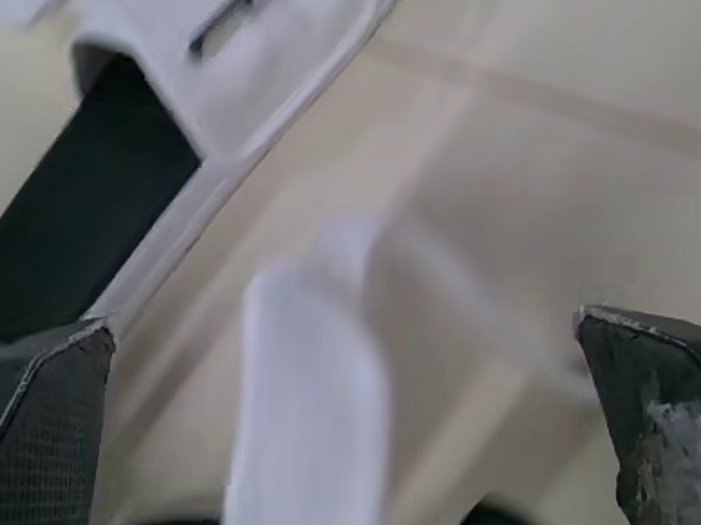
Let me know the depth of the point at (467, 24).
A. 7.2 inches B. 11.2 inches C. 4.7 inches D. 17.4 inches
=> B.
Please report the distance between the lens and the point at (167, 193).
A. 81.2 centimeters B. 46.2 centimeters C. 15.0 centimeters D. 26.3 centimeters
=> D.
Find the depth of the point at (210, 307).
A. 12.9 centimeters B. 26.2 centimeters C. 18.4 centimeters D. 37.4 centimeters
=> B.
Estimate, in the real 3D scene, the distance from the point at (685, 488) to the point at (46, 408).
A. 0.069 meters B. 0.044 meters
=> A.
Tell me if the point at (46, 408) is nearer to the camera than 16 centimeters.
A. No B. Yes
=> B.
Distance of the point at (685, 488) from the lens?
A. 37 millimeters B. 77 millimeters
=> B.
